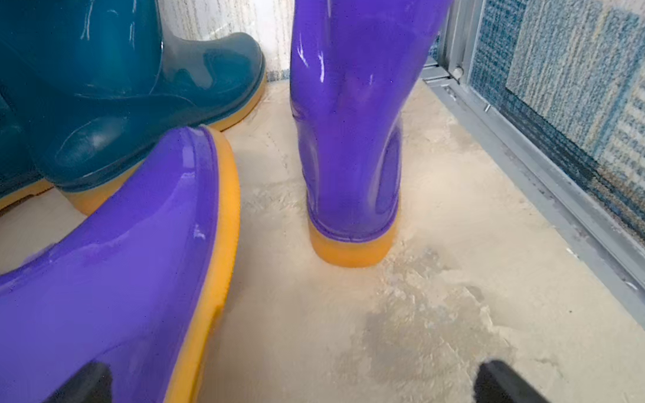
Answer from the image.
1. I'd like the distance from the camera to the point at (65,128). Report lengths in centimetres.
25.0
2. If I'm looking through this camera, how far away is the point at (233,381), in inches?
8.6
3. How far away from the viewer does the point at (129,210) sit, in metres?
0.180
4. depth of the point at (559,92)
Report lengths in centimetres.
37.3
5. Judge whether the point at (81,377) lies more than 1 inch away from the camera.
Yes.
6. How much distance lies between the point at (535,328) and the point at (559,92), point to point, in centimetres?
23.0
